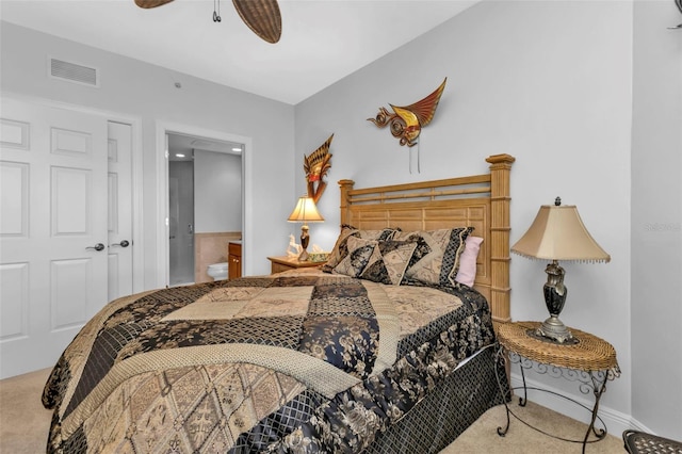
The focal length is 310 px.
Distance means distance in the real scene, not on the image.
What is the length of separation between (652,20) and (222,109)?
3.58 meters

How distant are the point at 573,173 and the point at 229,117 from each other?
3365 millimetres

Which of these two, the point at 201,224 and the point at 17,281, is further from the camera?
the point at 201,224

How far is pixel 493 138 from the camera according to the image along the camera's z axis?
222cm

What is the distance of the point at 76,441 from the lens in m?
0.92

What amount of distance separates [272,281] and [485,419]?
1530 millimetres

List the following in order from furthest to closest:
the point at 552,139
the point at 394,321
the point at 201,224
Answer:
the point at 201,224, the point at 552,139, the point at 394,321

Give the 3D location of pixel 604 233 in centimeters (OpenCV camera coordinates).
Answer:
(146, 4, 175)

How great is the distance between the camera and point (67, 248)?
269cm

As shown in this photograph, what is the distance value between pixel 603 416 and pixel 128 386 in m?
2.32

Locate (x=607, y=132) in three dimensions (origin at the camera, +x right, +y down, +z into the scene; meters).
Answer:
(1.47, -0.52, 1.73)

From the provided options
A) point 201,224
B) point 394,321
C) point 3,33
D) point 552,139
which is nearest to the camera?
point 394,321

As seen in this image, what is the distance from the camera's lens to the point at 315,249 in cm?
350

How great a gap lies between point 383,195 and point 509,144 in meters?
1.16

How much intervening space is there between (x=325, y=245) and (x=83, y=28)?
9.59ft

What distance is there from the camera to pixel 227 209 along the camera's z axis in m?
6.05

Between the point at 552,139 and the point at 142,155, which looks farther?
the point at 142,155

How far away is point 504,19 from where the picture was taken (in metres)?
2.17

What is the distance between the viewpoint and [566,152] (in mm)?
1883

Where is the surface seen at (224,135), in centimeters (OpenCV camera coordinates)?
(-134, -105, 362)

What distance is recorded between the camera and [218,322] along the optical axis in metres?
1.27

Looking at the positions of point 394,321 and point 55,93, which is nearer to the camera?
point 394,321

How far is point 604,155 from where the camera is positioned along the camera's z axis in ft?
5.71
